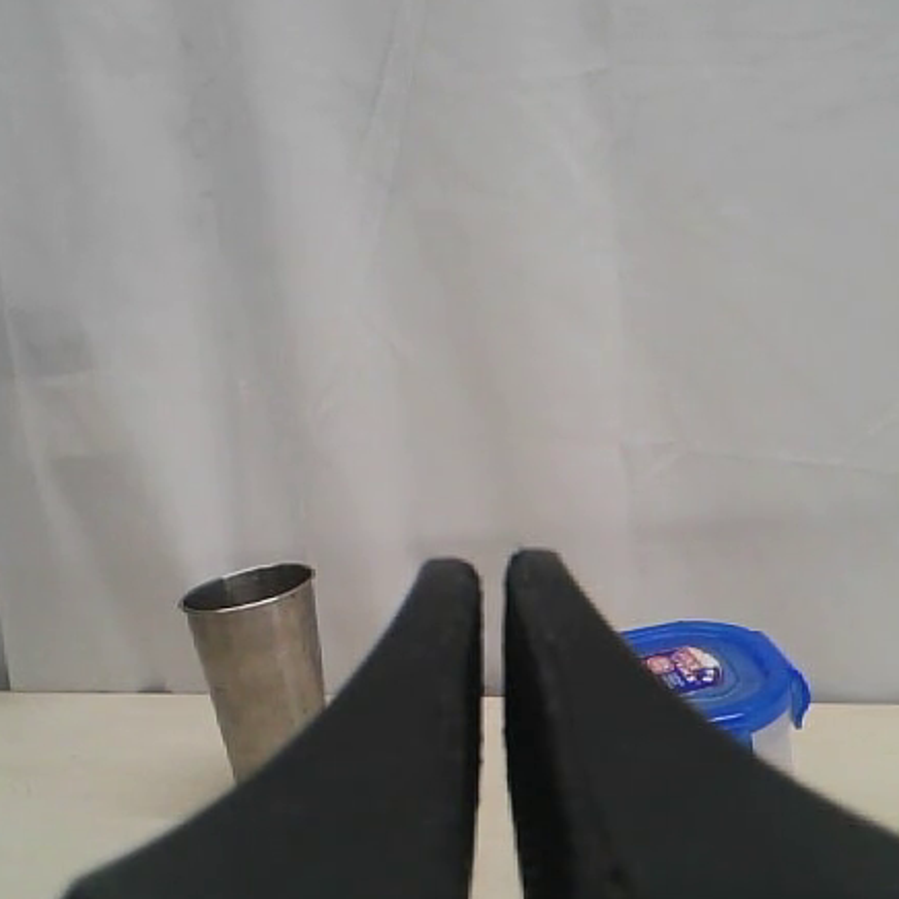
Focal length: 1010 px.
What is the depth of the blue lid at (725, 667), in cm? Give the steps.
Actual size ≈ 6.3 cm
Edge pixels: (671, 623), (799, 727)
Size in the image = sqrt((799 - 671)^2 + (727 - 623)^2) = 165 px
Depth = focal length * actual size / size in the image = 1010 * 6.3 / 165 = 38.6 cm
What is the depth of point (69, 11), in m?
0.807
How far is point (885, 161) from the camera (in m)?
0.624
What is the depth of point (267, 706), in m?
0.658
